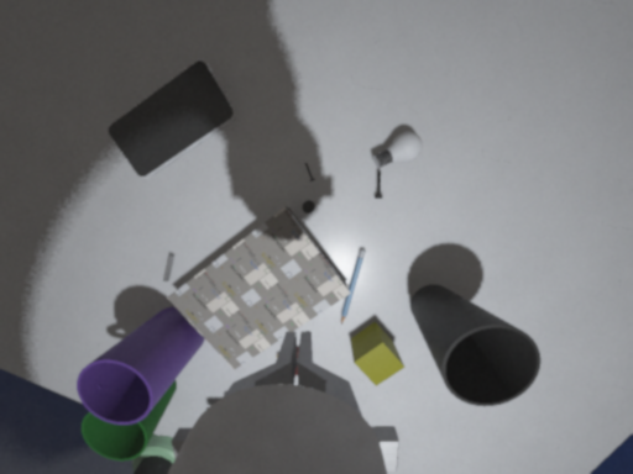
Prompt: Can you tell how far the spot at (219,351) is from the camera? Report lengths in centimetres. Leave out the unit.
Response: 30.9

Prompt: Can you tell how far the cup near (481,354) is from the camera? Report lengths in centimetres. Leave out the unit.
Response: 24.8

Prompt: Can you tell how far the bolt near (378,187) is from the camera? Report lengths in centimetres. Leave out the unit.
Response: 27.4

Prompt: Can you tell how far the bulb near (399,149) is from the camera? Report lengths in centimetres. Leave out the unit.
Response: 24.5

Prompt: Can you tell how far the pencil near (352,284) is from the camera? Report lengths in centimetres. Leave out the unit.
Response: 30.1

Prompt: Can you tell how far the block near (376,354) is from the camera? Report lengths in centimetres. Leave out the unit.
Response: 27.9

